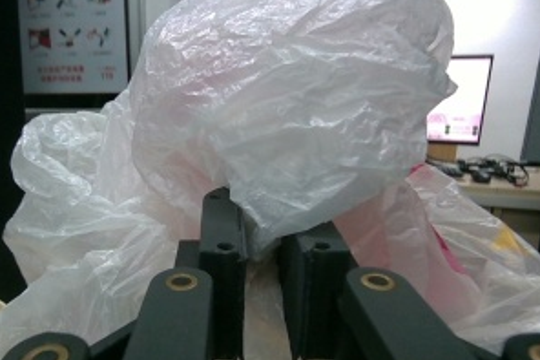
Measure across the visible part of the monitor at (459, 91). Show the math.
Physical span ≈ 32.9 cm
Endpoints: (451, 142), (465, 56)
Span in pixels = √((465 - 451)² + (142 - 56)²) = 87 px
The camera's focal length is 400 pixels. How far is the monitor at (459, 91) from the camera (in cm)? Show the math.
Distance from the camera = focal length × physical span / span in pixels = 400 × 32.9 / 87 = 151.3 cm
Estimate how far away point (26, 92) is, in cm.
166.0
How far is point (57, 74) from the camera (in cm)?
161.0
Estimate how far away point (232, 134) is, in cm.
11.3
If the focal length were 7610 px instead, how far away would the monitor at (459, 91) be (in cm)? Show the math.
Distance from the camera = focal length × physical span / span in pixels = 7610 × 32.9 / 87 = 2877.8 cm
